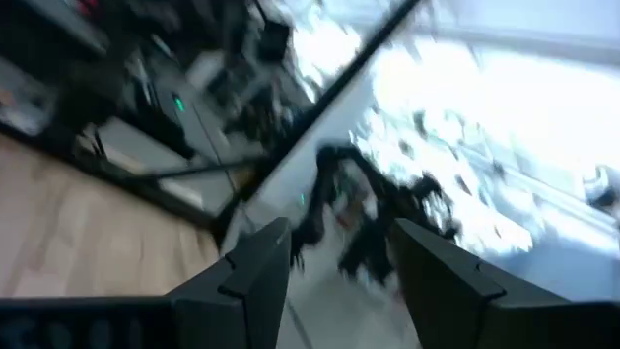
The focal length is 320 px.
distance from camera to the spot at column 66, row 114: 22.6 inches.
viewer distance to the spot at column 12, row 187: 19.1 inches.
the spot at column 143, row 292 distance from viewpoint: 19.6 inches.
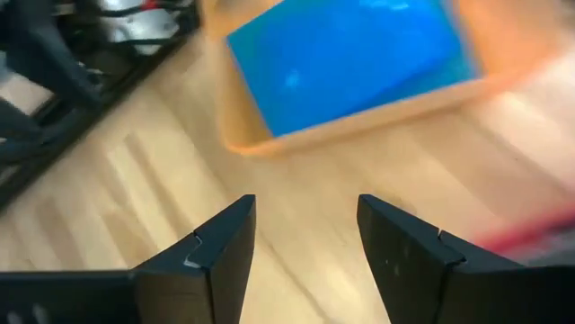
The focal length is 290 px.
distance from camera to the spot at column 163, row 137: 13.1 inches.
viewer distance to the spot at column 153, row 155: 13.0 inches.
the spot at column 145, row 109 distance from viewpoint: 13.7 inches.
